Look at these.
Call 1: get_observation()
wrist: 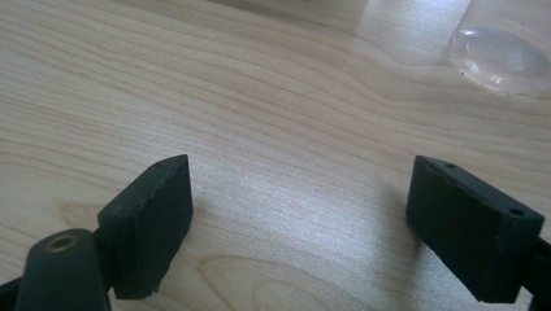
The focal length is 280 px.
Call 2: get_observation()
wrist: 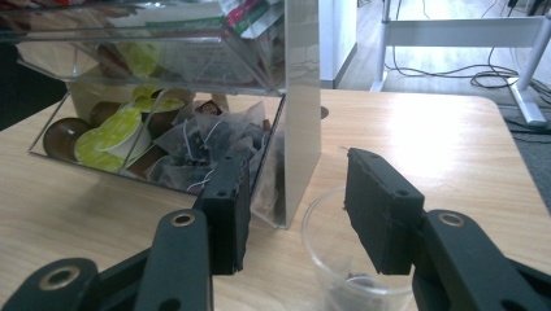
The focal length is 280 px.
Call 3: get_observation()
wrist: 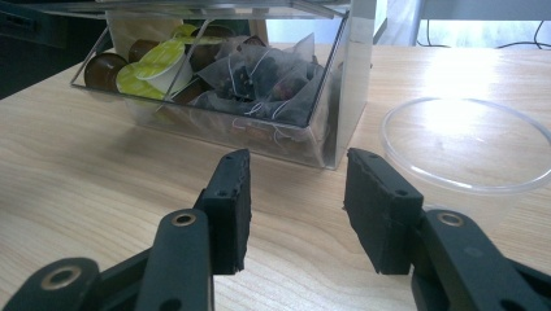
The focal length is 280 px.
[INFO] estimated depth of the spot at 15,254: 22.7cm.
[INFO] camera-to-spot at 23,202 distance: 27.4cm.
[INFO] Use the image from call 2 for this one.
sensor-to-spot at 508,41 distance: 140.3cm.
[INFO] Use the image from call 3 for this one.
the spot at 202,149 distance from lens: 30.1cm.
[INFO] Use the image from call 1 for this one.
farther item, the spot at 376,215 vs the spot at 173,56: The spot at 173,56.
